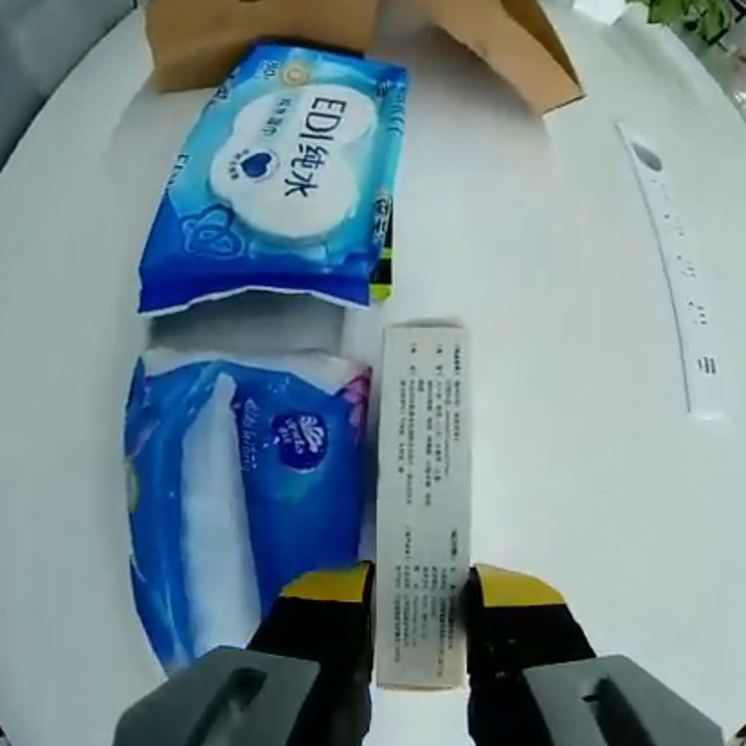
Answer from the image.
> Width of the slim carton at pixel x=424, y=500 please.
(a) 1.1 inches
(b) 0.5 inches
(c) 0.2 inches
(a) 1.1 inches
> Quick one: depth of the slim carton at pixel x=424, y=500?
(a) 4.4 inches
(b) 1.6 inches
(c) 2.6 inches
(a) 4.4 inches
